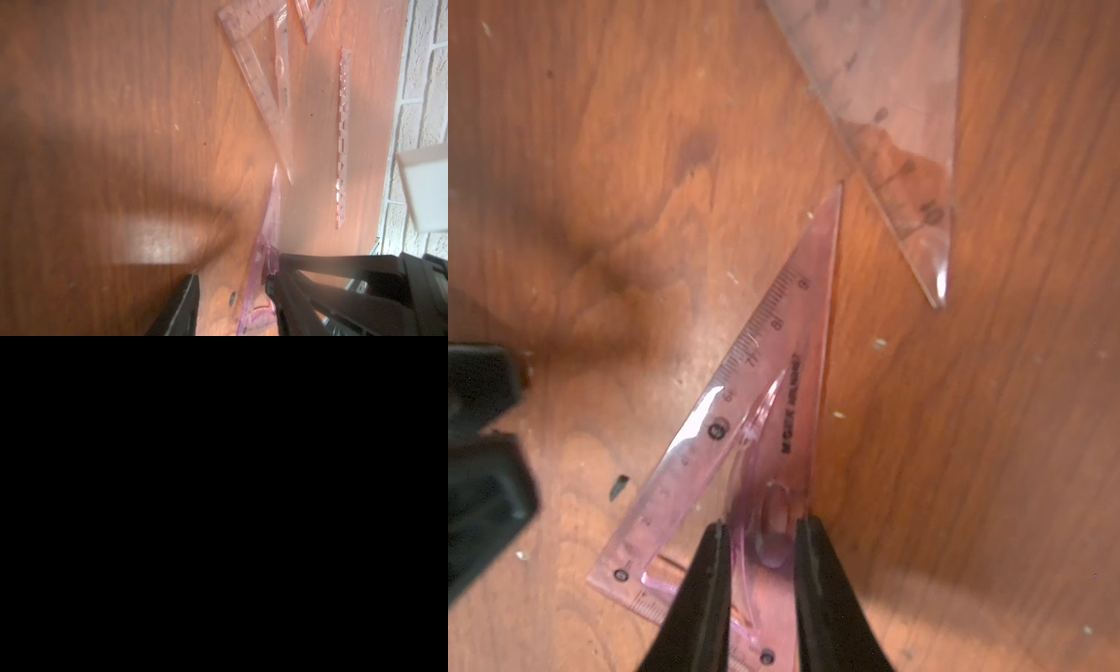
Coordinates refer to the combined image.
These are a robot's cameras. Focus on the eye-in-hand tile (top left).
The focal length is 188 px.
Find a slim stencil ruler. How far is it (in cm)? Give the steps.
Location: (344, 136)
Opposite edges: (340, 227), (345, 50)
Size in the image = √((345 - 340)² + (227 - 50)²) = 177 px
Actual size ≈ 20.6 cm
Depth = focal length · actual size / size in the image = 188 · 20.6 / 177 = 21.9 cm
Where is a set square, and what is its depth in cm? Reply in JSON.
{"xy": [267, 232], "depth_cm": 13.9}
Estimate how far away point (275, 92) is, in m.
0.127
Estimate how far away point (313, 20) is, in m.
0.151
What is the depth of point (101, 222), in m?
0.067
